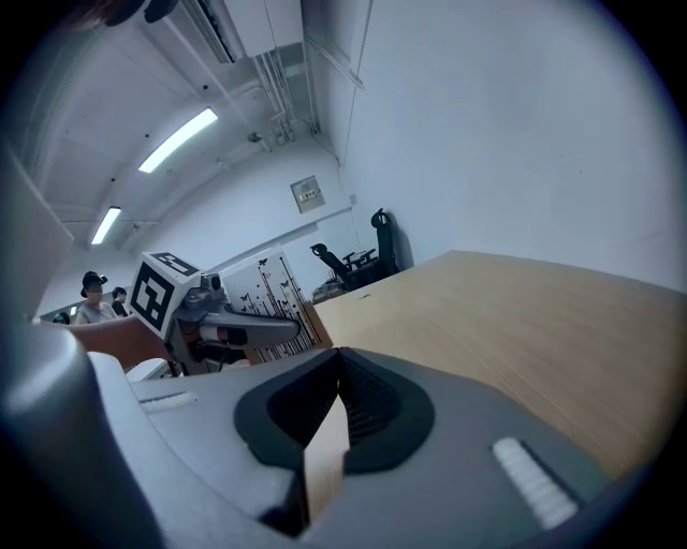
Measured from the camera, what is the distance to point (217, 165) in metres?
2.086

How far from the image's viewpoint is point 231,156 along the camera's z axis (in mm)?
2047

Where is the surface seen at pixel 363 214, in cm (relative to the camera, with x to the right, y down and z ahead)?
(35.7, -81.2, 229.9)

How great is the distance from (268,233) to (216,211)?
45.41 inches

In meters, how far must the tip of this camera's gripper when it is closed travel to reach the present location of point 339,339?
0.371

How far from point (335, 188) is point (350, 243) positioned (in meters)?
0.968

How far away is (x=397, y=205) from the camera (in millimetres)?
1243

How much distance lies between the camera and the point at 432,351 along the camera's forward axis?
0.898 ft

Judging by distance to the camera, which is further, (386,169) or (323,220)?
(323,220)

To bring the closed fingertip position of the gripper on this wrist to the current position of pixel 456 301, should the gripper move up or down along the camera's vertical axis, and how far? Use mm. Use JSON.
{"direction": "down", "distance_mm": 33}

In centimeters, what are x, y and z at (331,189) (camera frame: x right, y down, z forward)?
(-13.0, -134.0, 251.8)

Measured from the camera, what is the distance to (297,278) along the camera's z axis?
9.398 ft

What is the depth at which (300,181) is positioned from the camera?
8.149 ft

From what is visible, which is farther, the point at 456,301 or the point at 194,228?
the point at 194,228

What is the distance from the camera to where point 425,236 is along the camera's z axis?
1032 mm

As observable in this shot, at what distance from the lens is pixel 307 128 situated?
2.185m

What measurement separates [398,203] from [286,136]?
235.7 centimetres

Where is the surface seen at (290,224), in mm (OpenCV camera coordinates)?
(-822, -770, 2626)

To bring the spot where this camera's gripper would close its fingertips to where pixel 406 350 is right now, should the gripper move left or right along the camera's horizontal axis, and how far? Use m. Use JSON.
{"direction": "right", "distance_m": 0.149}

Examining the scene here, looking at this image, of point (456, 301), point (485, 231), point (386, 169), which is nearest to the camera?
point (456, 301)

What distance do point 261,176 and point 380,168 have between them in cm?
220.8

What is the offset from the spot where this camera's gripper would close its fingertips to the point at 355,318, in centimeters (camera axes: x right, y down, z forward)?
(6.3, 11.1, 42.1)

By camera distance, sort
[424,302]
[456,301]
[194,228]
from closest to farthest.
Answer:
[456,301], [424,302], [194,228]

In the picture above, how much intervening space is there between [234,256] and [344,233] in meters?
2.038

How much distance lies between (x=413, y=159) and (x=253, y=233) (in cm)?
265.8

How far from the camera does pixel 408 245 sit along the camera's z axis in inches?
52.79
